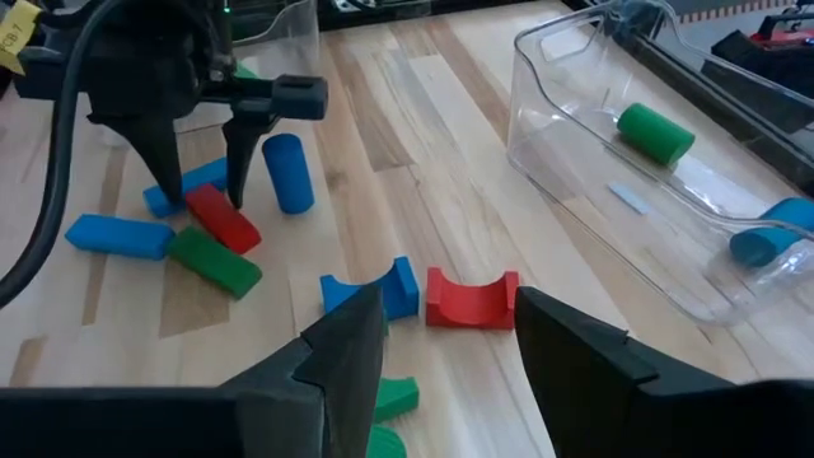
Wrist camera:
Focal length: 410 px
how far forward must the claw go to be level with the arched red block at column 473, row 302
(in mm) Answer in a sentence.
Moving straight along its axis, the tool tip reaches the level of the arched red block at column 473, row 302 after 150mm.
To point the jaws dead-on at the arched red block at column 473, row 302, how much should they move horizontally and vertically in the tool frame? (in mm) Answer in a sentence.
Before approaching the arched red block at column 473, row 302, the arm must first move 27mm right and 89mm down.
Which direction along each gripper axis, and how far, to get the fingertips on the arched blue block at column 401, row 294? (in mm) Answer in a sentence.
The fingertips will meet the arched blue block at column 401, row 294 after a gripper-frame move of 22mm left, 80mm down and 146mm forward.
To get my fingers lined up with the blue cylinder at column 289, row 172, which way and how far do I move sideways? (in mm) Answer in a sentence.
Centering the tool tip on the blue cylinder at column 289, row 172 calls for a sideways translation of 109mm left.
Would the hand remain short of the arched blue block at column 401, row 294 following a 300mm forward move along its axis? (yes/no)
No.
